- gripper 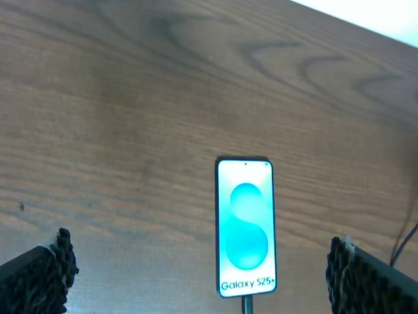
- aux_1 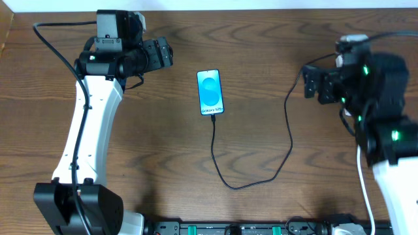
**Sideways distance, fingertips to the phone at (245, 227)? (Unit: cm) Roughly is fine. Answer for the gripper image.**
right: 5

